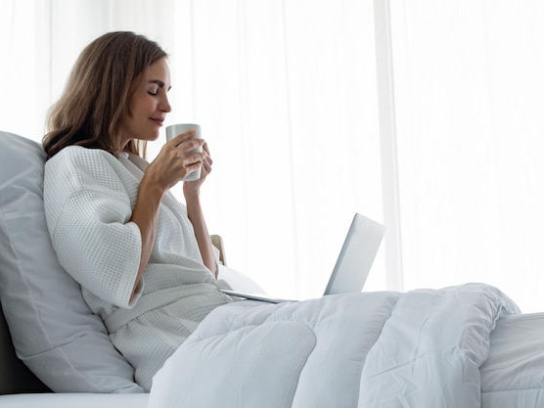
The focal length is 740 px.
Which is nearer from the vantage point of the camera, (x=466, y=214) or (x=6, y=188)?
(x=6, y=188)

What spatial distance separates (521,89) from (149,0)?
1880 millimetres

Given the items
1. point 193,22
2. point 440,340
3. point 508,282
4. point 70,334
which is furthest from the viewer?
point 193,22

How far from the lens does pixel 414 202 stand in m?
3.27

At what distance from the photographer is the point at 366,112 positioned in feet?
11.1

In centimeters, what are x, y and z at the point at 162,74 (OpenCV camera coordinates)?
(-27, -32, 183)

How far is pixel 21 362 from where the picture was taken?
1481 millimetres

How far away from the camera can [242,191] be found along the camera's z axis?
3534mm

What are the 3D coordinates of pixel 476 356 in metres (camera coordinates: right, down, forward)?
(0.23, 0.17, 0.83)

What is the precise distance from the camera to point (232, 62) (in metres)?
3.65

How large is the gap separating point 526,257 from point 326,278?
2.87ft

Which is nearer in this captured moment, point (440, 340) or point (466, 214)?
point (440, 340)

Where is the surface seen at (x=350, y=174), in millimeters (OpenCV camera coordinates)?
(358, -134, 3368)

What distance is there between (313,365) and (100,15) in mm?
3184

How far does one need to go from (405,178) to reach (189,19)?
139 cm

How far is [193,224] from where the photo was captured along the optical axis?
1.99m

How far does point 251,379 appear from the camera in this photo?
943mm

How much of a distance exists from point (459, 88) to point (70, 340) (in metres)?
2.31

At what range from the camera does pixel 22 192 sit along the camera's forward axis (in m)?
1.50

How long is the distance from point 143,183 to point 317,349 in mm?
760

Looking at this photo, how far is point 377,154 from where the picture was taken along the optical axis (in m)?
3.36

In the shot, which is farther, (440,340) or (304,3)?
(304,3)

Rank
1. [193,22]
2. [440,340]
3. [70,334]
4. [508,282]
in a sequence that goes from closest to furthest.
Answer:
[440,340] → [70,334] → [508,282] → [193,22]
